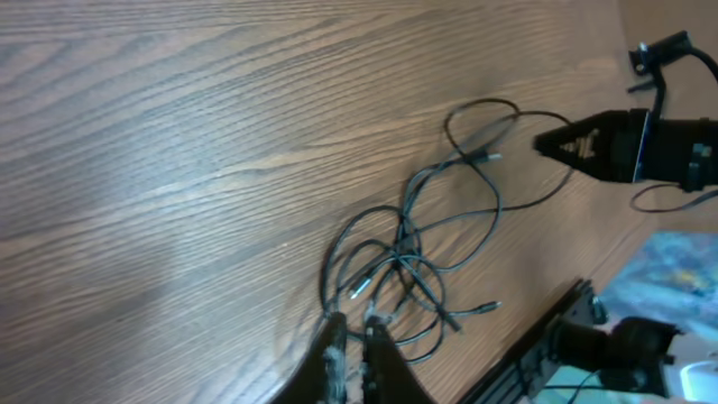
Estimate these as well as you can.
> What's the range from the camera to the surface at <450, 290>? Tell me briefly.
Approximately 0.471m.
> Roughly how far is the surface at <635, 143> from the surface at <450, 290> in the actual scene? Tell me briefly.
It's about 0.258m.
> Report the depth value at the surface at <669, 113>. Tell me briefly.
About 0.809m.
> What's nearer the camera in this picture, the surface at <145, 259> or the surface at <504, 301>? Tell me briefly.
The surface at <145, 259>, by the look of it.
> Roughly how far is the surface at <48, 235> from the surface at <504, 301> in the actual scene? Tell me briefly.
0.528m or so.
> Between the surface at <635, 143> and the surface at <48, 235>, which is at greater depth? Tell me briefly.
The surface at <635, 143>, it's more distant.
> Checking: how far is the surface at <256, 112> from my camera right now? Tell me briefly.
0.338m or so.
